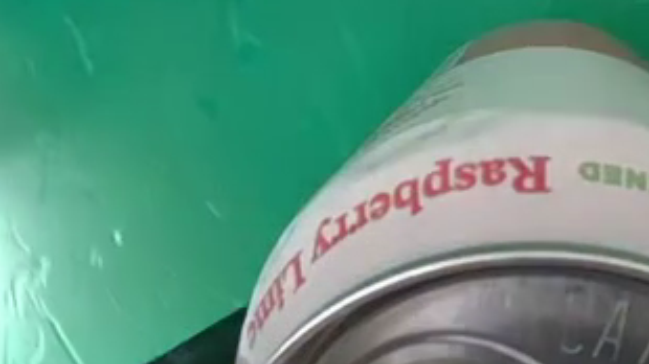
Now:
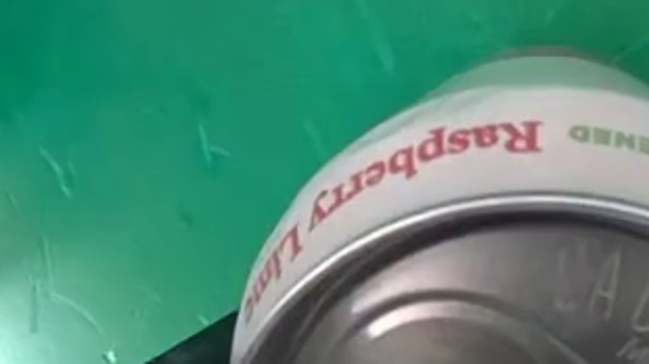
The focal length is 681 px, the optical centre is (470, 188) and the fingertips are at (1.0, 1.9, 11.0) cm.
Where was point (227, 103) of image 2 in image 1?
out of view
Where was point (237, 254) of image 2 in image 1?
[258, 151]
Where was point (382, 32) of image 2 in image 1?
out of view
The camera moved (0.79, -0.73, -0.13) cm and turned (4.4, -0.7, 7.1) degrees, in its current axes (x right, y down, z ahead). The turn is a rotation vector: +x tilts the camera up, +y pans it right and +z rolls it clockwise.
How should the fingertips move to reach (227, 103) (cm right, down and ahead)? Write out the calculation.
In image 1: out of view, so can't triangulate
Depth ≈ 17.3 cm
Right of the camera = (x - centre x) · depth / focal length = (227 - 470) · 17.3 / 681 = -6.2 cm
Down from the camera = (y - centre y) · depth / focal length = (103 - 188) · 17.3 / 681 = -2.2 cm
From the fingertips = (right, down, depth) - fingertips = (-6.2, -2.2, 17.3) - (1.0, 1.9, 11.0) = (-7.2, -4.1, 6.3) cm
Between the fingers? no
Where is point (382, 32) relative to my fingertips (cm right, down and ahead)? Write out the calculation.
In image 1: out of view, so can't triangulate
Depth ≈ 16.2 cm
Right of the camera = (x - centre x) · depth / focal length = (382 - 470) · 16.2 / 681 = -2.1 cm
Down from the camera = (y - centre y) · depth / focal length = (32 - 188) · 16.2 / 681 = -3.7 cm
From the fingertips = (right, down, depth) - fingertips = (-2.1, -3.7, 16.2) - (1.0, 1.9, 11.0) = (-3.1, -5.6, 5.2) cm
Between the fingers? no
